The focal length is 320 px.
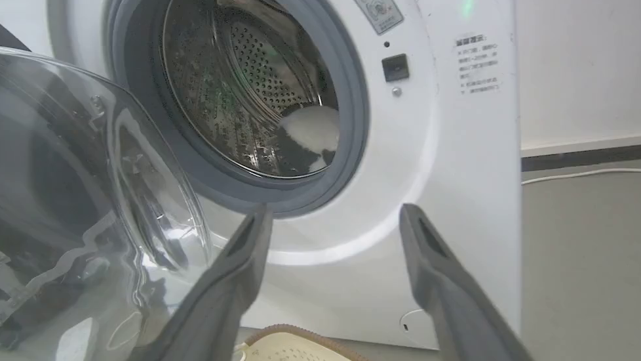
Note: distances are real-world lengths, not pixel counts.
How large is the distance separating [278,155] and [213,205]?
192 mm

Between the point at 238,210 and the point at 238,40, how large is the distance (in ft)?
1.484

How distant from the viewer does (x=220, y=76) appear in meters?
0.746

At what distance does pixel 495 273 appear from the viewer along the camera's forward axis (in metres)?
0.374

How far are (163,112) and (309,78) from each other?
35.8 cm

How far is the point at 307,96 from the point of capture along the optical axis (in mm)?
765

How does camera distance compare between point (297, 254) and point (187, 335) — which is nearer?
point (187, 335)

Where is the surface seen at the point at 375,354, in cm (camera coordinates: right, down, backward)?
(9.8, 31.3, -56.2)

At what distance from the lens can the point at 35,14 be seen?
0.383 meters

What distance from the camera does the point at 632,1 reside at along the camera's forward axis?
1.920 ft

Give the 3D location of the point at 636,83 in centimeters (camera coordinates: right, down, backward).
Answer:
(67.3, -20.8, -65.1)

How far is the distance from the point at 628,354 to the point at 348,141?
0.525 meters

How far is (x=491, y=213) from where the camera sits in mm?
329

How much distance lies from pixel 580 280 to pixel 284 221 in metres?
0.545

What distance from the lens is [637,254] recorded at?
0.548 m

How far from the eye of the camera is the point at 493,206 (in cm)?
32.4

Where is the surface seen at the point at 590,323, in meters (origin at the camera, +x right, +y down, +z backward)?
(0.439, 0.231, -0.486)

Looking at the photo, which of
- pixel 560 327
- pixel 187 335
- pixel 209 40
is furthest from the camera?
pixel 209 40

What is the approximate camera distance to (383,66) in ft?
0.989

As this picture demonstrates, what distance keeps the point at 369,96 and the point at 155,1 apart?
0.269 metres

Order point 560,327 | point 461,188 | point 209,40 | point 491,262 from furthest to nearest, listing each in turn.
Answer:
1. point 209,40
2. point 560,327
3. point 491,262
4. point 461,188

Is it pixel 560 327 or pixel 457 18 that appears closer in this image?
pixel 457 18

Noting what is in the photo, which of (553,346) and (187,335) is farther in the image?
(553,346)
